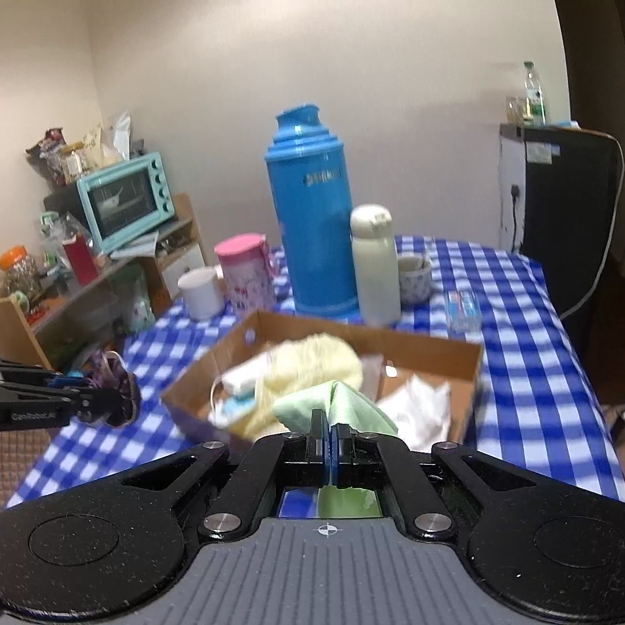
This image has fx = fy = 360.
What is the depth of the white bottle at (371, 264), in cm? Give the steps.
Physical size ≈ 6.4 cm
Edge pixels: (354, 267), (396, 262)
Size in pixels = √((396 − 354)² + (267 − 262)²) = 42 px
Distance = focal length × physical size ÷ size in pixels = 360 × 6.4 ÷ 42 = 54.9 cm
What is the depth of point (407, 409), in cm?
38.0
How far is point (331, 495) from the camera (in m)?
0.113
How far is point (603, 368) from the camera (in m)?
1.347
